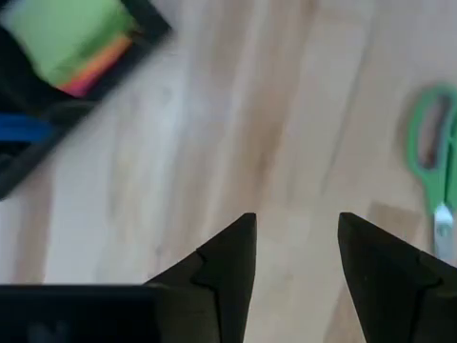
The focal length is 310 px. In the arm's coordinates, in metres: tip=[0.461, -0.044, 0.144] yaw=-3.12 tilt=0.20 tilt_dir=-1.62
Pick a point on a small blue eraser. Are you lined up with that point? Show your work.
Small blue eraser: at (5, 128)
Spot straight below the gripper: (281, 171)
Error right in the image ≈ -0.207 m
Error up in the image ≈ 0.036 m
Image right, in the arm's axes = (cos(yaw), sin(yaw)) = (cos(-3.12), sin(-3.12)) = (-1.000, -0.022)
Image up, in the arm's axes = (-sin(yaw), cos(yaw)) = (0.022, -1.000)
Move = error right × image right + error up × image up = -0.207 × (-1.000, -0.022) + 0.036 × (0.022, -1.000) = (0.208, -0.031) m
Goal = tip + move = (0.461, -0.044) + (0.208, -0.031) = (0.669, -0.075) m
Length of the move = √(0.208² + (-0.031)²) = 0.210 m
Lined up (within 0.02 m)? 0.210 ≥ 0.02, so no
